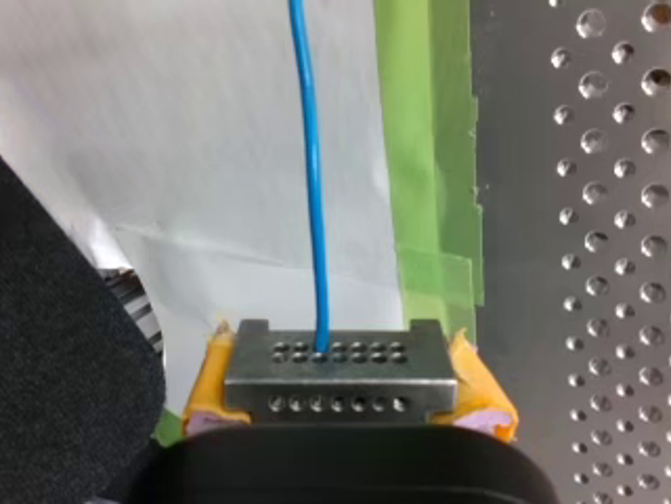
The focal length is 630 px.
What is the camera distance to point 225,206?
38.4cm

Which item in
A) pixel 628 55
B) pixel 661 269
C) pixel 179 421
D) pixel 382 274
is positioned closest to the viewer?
pixel 628 55

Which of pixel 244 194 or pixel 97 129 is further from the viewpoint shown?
pixel 97 129

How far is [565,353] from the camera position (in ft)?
0.914

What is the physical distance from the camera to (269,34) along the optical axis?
0.292 m

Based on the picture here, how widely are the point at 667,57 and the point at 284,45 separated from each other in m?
0.158

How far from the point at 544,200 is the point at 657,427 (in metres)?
0.112

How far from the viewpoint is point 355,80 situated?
274 millimetres

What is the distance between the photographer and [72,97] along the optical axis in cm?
41.5

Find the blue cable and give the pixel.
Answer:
(313, 198)

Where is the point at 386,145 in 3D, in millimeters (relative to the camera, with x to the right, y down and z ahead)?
(22, -46, 278)

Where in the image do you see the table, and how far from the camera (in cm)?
[636, 211], 23.2 cm

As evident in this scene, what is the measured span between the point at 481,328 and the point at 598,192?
8.8 centimetres

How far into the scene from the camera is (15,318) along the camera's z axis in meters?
0.469

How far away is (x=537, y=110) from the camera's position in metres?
0.234

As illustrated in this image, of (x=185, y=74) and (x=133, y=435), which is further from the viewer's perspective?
(x=133, y=435)

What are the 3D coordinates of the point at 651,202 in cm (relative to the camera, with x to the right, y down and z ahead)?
(11.3, -1.8, 22.9)

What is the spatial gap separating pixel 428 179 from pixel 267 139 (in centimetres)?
9.7

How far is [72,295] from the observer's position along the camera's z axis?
50.0 centimetres
